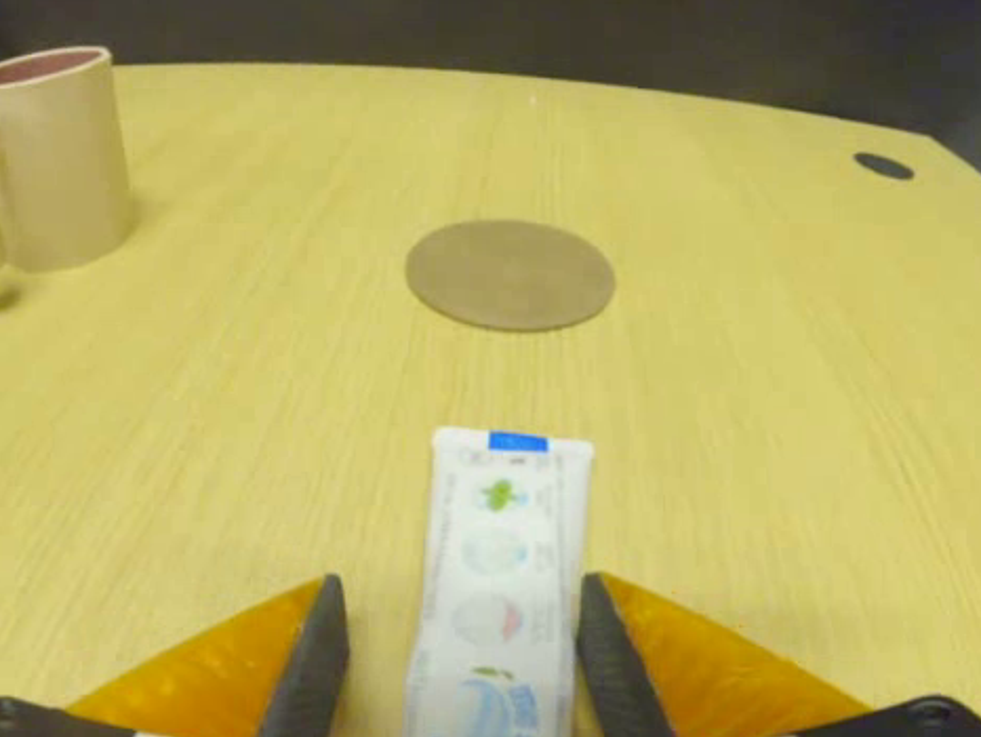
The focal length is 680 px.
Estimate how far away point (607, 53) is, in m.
0.56
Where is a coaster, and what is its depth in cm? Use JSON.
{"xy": [510, 272], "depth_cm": 29.3}
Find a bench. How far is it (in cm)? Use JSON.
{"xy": [7, 464], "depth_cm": 17.4}
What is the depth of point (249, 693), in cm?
8.8
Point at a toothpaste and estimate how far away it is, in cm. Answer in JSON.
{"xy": [491, 664], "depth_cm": 12.7}
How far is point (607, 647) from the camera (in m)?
0.11
